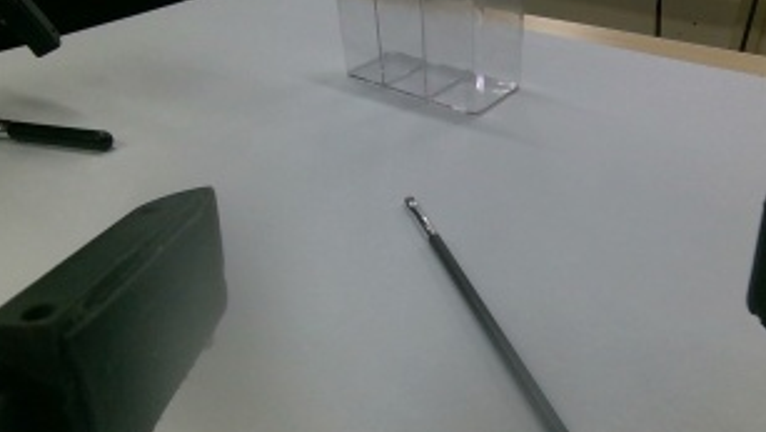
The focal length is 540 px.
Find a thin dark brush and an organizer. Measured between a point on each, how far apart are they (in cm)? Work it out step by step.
Thin dark brush: pixel (487, 325), depth ~ 20.8 cm
Organizer: pixel (432, 21), depth ~ 34.1 cm
Offset across the image ~ 15.4 cm
Depth offset = 34.1 - 20.8 = 13.3 cm
Distance = sqrt(offset across the image**2 + depth offset**2) = sqrt(15.4**2 + 13.3**2) = 20.3 cm
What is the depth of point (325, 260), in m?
0.247
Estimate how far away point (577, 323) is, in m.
0.211
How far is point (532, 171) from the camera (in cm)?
30.1
